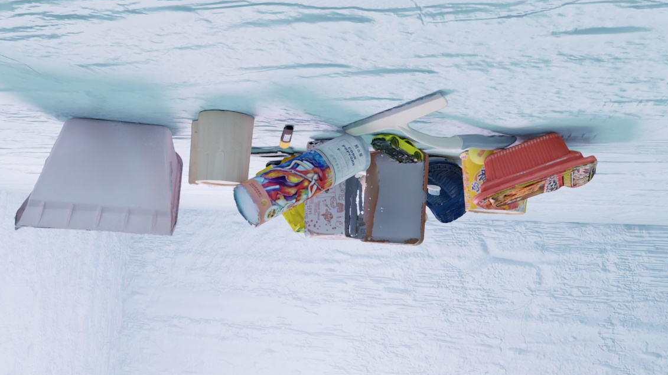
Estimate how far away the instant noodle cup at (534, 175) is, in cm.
85.5
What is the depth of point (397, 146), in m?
0.896
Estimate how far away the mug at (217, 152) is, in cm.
82.9
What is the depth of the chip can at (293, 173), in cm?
82.7
